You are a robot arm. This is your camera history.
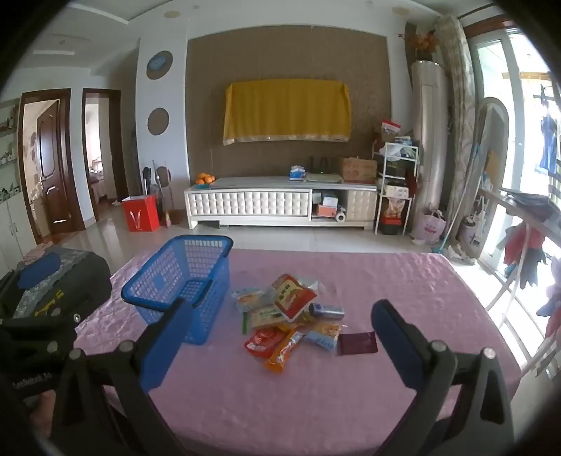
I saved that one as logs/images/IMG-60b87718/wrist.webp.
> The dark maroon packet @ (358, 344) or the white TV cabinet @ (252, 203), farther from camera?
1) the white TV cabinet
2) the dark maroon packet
1)
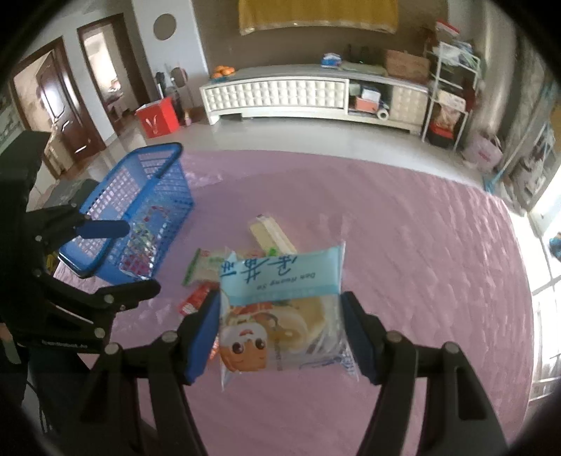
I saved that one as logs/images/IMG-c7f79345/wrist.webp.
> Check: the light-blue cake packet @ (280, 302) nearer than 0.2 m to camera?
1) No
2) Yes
2)
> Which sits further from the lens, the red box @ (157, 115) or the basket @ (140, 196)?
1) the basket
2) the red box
2)
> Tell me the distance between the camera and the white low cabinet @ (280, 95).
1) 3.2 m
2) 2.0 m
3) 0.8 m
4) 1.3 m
4)
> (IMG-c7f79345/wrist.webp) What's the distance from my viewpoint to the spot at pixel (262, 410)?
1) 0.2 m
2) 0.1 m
1)
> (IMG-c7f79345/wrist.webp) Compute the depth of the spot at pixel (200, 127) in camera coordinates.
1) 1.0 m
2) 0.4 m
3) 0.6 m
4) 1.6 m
4)
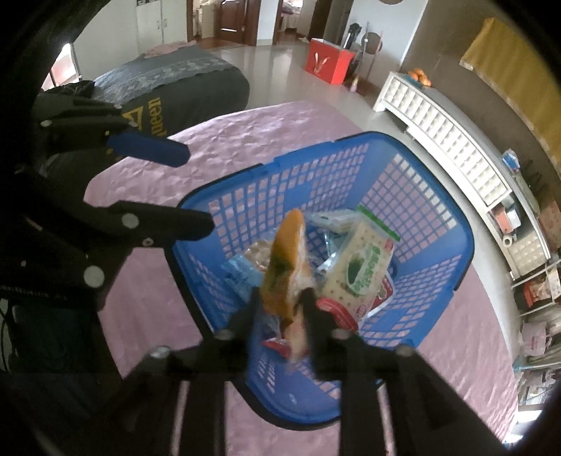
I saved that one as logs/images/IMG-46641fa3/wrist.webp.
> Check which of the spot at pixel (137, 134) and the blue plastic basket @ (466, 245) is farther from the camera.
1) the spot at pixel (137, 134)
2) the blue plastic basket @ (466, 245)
2)
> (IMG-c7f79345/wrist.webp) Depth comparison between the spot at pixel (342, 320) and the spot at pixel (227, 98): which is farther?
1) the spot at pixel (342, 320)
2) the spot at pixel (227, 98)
2)
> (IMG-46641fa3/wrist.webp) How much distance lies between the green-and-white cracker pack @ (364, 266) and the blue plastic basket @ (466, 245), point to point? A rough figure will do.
0.1 m.
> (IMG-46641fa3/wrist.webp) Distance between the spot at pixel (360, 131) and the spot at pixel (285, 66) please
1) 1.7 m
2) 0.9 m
1)
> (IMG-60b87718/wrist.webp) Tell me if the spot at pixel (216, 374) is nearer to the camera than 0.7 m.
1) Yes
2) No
1)
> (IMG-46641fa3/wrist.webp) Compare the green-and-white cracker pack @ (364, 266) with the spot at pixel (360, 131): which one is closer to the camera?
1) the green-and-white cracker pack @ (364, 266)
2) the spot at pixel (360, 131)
1)
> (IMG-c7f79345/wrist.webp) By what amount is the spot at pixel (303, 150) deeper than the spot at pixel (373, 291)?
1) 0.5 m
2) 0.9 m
2)
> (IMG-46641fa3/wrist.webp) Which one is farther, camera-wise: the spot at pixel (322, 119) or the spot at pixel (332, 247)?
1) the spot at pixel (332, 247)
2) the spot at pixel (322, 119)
2)
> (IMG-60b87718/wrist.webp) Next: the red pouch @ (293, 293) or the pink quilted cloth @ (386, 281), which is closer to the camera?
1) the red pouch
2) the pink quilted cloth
1)
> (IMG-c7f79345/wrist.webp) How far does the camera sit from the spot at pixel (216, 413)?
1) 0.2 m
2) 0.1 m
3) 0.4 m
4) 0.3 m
1)
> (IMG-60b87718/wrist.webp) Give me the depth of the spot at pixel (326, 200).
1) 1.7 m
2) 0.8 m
1)
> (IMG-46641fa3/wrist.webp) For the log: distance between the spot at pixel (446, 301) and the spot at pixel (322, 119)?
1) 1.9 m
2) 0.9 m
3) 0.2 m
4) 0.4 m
4)
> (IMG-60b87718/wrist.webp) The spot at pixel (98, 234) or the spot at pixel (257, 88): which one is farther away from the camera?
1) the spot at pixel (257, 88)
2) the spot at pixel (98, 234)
2)
